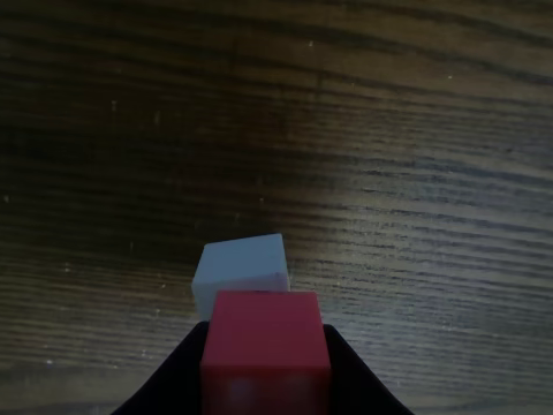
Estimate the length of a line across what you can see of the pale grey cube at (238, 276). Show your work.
Physical size ≈ 2.7 cm
Opposite edges: (192, 283), (286, 270)
Apparent size = √((286 - 192)² + (283 - 270)²) = 95 px
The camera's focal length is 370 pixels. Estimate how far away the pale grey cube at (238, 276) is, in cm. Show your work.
Depth = focal length × physical size / apparent size = 370 × 2.7 / 95 = 10.5 cm
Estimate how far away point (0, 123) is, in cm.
11.2
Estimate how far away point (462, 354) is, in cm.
13.9
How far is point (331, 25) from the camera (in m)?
0.104
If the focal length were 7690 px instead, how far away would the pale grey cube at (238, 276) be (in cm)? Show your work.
Depth = focal length × physical size / apparent size = 7690 × 2.7 / 95 = 218.6 cm
